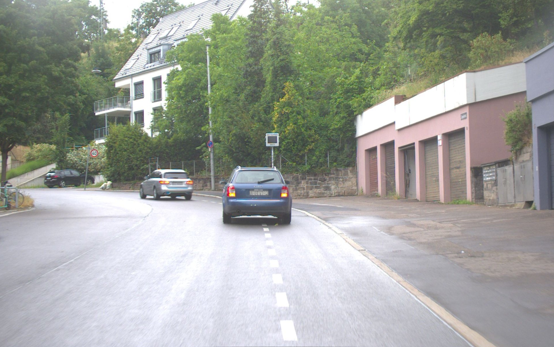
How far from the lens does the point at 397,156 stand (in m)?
43.1

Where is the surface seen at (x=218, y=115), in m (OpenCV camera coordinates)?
(-3.91, -3.83, 66.49)

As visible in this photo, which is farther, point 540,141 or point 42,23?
point 42,23

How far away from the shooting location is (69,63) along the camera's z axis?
4828 centimetres

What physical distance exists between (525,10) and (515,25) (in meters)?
5.35

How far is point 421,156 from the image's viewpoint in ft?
134

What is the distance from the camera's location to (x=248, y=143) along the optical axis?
174 ft

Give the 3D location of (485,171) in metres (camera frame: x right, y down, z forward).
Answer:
(6.67, -0.06, 31.73)

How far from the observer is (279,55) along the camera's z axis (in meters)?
50.7

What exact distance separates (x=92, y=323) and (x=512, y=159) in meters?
24.8

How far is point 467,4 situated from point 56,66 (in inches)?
744

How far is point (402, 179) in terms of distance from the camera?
40.7m

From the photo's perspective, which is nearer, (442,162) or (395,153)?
(442,162)

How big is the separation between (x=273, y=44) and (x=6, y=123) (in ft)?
53.9

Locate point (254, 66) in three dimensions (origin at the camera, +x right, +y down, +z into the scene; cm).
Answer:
(-122, -584, 5438)

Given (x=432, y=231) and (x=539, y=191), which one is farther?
(x=539, y=191)

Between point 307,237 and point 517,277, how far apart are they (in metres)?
7.70

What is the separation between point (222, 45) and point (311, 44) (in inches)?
539

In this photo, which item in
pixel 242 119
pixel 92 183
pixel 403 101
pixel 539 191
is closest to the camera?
pixel 539 191

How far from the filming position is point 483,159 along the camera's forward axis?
3199 centimetres

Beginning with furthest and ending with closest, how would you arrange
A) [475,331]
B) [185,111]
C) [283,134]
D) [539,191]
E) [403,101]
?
[185,111], [283,134], [403,101], [539,191], [475,331]

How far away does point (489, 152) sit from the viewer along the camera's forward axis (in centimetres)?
3202

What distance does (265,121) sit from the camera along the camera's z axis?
5101cm
